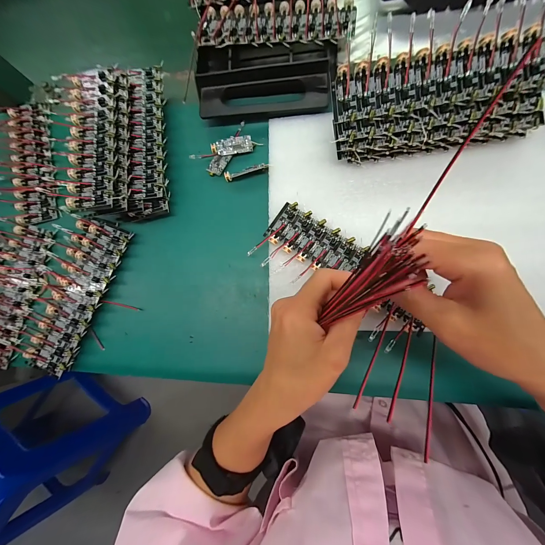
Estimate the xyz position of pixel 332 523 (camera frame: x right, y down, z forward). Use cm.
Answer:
(4.1, 17.1, 16.7)

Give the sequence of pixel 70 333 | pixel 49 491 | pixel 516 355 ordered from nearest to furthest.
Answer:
pixel 516 355
pixel 70 333
pixel 49 491

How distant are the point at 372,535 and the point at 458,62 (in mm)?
359

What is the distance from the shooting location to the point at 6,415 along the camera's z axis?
2.895ft

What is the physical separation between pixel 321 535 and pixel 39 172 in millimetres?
448

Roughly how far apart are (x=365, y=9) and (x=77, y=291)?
0.420m

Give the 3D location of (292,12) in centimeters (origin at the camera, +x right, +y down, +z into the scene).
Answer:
(2.0, -26.0, 24.6)

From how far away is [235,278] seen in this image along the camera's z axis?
10.01 inches

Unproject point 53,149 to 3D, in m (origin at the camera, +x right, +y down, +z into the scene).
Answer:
(-0.268, -0.151, 0.300)

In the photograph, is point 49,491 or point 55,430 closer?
point 49,491

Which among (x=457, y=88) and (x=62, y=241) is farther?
(x=62, y=241)

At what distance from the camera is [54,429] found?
1029 mm

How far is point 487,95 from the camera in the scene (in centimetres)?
19.7

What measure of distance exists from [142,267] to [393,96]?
0.286 metres

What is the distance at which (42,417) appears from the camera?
0.999 metres

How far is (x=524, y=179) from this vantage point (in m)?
0.220

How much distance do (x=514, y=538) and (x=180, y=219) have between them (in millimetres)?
360

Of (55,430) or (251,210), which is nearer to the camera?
(251,210)

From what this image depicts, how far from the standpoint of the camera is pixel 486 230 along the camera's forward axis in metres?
0.221

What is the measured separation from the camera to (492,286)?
120 millimetres

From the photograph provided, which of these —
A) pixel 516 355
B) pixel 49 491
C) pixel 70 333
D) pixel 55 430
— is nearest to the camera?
pixel 516 355

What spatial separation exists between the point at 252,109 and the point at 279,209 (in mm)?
120

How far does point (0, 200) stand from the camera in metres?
0.282
